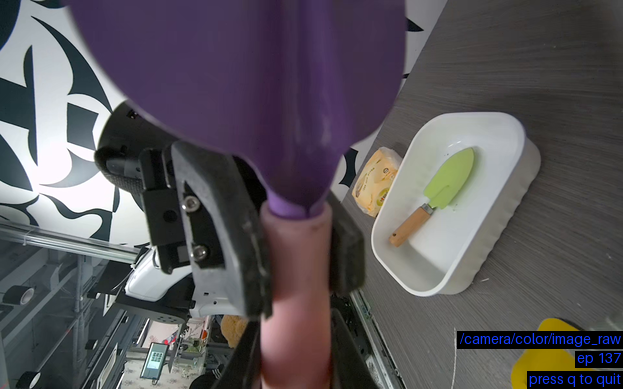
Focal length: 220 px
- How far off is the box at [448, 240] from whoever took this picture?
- 13.6 inches
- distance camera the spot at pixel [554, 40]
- 11.3 inches
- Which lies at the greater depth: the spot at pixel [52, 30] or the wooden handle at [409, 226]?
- the spot at pixel [52, 30]
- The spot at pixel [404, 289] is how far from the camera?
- 15.7 inches
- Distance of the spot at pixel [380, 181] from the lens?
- 18.8 inches
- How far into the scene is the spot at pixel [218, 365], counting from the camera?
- 90.0 inches
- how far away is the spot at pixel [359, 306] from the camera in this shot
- 19.1 inches
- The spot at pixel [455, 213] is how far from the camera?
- 13.6 inches
